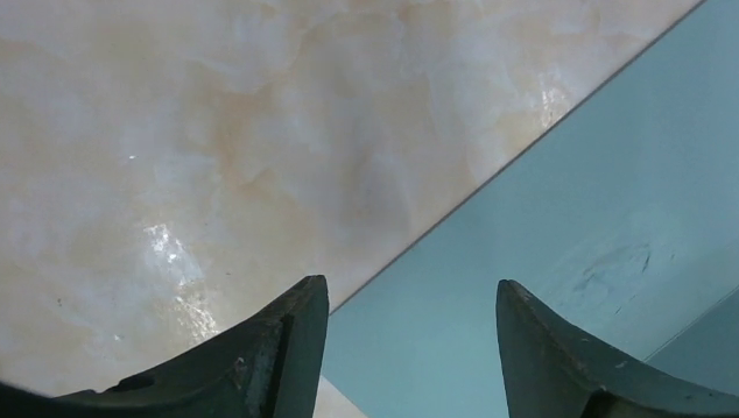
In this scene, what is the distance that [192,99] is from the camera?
0.577ft

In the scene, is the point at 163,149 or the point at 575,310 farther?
the point at 575,310

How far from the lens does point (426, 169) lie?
0.606 feet

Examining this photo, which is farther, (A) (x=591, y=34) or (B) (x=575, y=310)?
(B) (x=575, y=310)

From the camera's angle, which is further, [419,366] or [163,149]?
[419,366]

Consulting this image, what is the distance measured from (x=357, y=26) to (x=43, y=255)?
0.449 ft

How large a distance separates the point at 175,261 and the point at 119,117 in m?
0.053

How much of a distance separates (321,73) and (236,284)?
0.083 meters

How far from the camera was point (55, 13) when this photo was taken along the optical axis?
16.8 cm

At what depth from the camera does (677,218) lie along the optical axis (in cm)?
19.4

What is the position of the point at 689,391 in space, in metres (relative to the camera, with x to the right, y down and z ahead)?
(0.047, 0.027, 0.069)

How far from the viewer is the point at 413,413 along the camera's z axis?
0.209 metres

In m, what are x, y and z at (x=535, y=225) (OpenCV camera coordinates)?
(0.065, 0.006, 0.192)

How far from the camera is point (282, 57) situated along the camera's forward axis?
174 millimetres

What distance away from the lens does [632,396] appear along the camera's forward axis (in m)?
0.066

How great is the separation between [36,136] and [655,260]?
0.234 m

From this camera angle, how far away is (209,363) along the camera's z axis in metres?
0.085

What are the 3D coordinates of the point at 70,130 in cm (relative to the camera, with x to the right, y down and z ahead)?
(-10.0, -2.6, 17.6)

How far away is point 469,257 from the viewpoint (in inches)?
7.62

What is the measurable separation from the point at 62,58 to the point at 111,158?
3.4cm

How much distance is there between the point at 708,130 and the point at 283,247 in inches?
6.65
